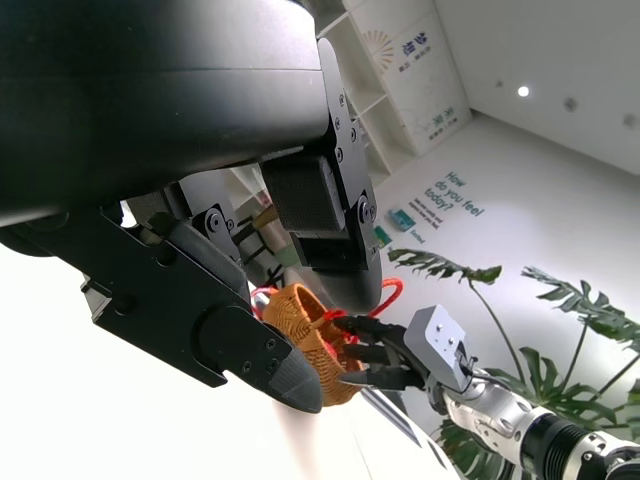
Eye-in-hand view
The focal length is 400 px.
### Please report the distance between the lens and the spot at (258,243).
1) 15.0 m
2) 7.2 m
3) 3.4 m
3) 3.4 m

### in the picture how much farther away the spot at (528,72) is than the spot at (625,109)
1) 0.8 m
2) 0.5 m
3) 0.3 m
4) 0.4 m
2) 0.5 m

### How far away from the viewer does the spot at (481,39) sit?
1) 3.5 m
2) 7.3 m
1) 3.5 m

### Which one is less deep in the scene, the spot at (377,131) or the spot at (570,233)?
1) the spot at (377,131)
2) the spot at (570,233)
2) the spot at (570,233)

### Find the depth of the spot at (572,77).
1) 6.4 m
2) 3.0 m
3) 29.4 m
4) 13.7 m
2) 3.0 m

